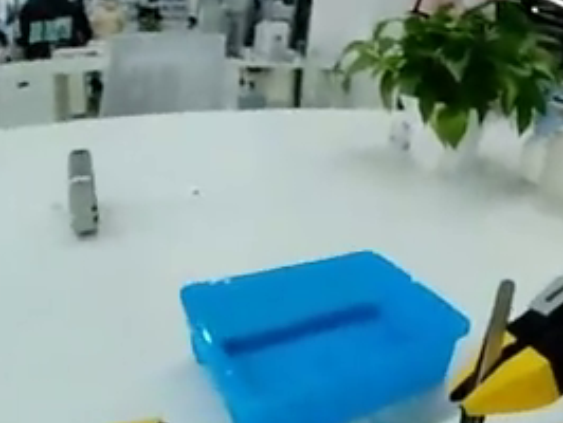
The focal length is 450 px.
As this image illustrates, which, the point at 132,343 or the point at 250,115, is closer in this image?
the point at 132,343

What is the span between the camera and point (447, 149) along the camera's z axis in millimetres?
742

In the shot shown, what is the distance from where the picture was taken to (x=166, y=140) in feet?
2.805

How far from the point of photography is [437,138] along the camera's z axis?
754mm

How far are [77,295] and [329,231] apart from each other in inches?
11.46

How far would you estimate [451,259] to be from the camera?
470mm

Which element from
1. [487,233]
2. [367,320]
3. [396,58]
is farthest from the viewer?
[396,58]

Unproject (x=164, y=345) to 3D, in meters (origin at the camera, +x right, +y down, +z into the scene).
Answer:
(-0.092, 0.101, 0.324)

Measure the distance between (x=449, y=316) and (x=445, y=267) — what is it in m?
0.175

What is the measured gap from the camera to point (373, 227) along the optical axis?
0.538 meters

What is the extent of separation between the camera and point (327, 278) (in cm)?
35.2

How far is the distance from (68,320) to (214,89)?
5.081 feet

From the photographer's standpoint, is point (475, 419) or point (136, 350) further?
point (136, 350)

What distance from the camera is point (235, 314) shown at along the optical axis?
0.325m

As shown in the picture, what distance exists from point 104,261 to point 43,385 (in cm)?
17.8

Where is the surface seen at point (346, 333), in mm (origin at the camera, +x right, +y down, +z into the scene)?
(50, 97, 343)

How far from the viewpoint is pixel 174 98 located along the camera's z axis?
1699mm
